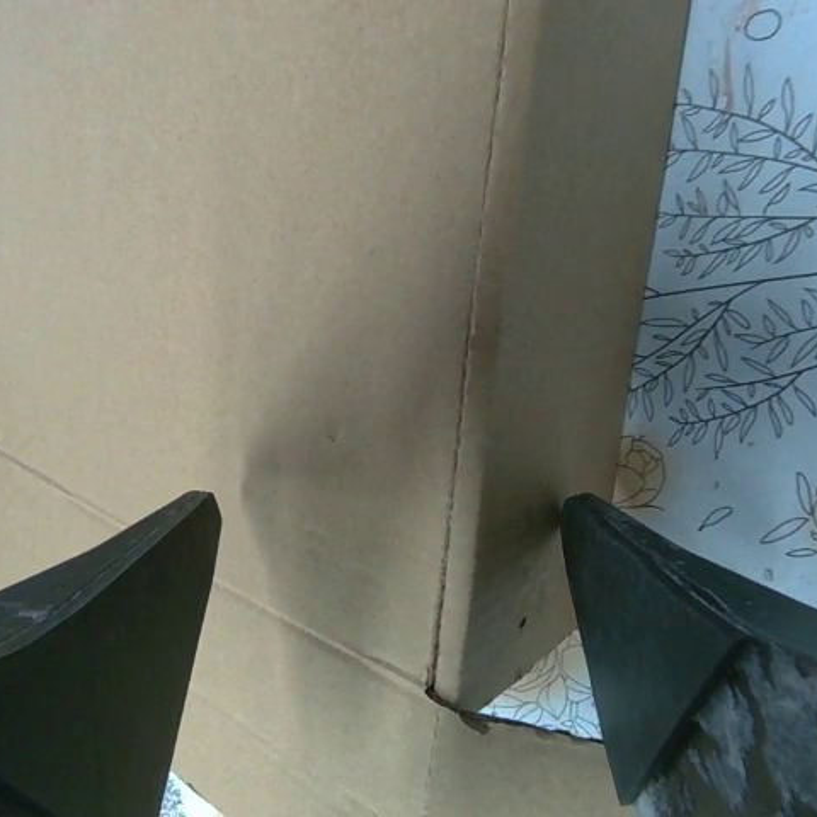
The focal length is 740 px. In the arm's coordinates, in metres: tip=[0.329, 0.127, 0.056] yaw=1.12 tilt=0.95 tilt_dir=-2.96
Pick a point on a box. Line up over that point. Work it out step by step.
Box: at (278, 213)
Spot straight below the gripper: (389, 507)
Error right in the image ≈ -0.017 m
Error up in the image ≈ 0.058 m
Image right, in the arm's axes = (cos(yaw), sin(yaw)) = (cos(1.12), sin(1.12)) = (0.436, 0.900)
Image up, in the arm's axes = (-sin(yaw), cos(yaw)) = (-0.900, 0.436)
Move = error right · image right + error up · image up = -0.017 · (0.436, 0.900) + 0.058 · (-0.900, 0.436) = (-0.060, 0.010) m
Goal = tip + move = (0.329, 0.127) + (-0.060, 0.010) = (0.269, 0.137) m
Distance to move = √((-0.060)² + 0.010²) = 0.061 m
Lined up before moving (within 0.02 m)? 0.061 ≥ 0.02, so no
